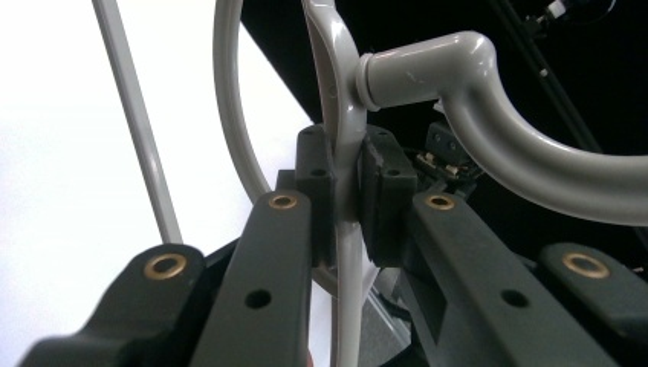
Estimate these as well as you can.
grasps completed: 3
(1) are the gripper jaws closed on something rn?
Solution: Yes, on a light grey piece.
(2) Looking at this photo, is the thick rounded elbow at x=427, y=72 farther from the camera than the spot at pixel x=66, y=262? Format: JSON
Solution: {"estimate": false}
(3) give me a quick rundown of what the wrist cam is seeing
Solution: A dark two-finger gripper is pinching a glossy light grey part, with a thick curved tube going off to the right and thinner bars on the left. The left background is bright white. The upper right is mostly black with some hardware visible.
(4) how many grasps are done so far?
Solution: 3 grasps
(5) How far do you reckon the spot at pixel x=69, y=55 is from the thick rounded elbow at x=427, y=72, in mm? Format: JSON
Solution: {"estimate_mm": 358}
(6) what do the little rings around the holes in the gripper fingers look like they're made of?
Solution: Brass or a similar metal
